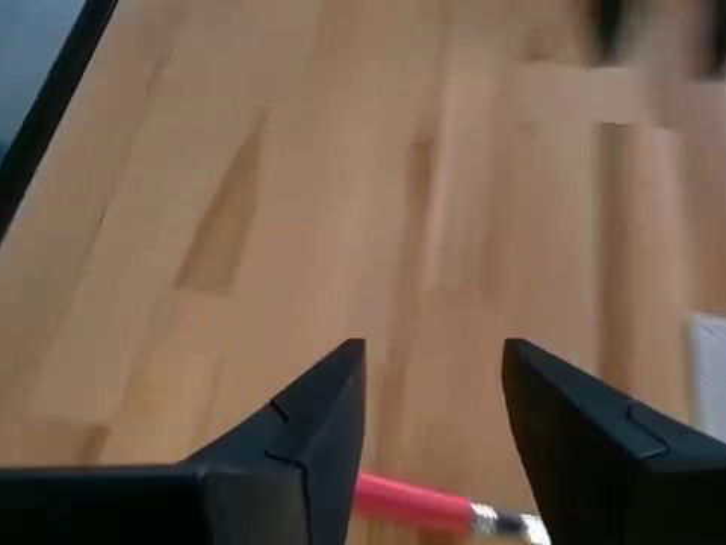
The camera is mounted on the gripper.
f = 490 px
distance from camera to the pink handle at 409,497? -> The depth is 20.0 cm.
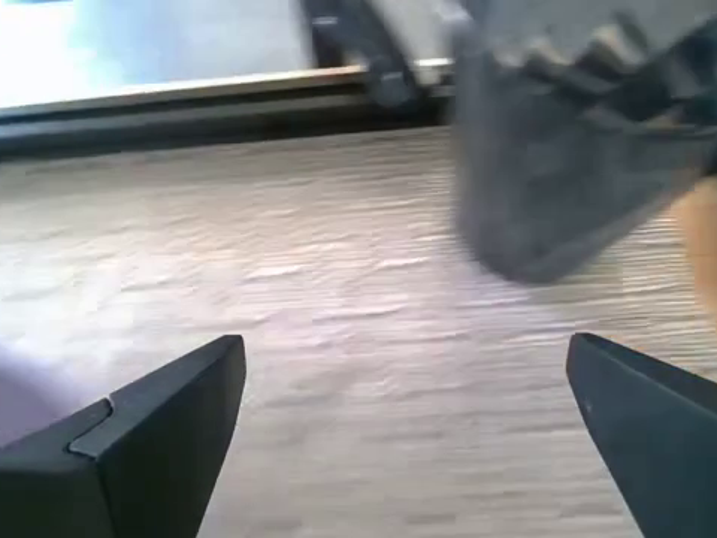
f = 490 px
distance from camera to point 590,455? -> The depth is 17.5 cm.
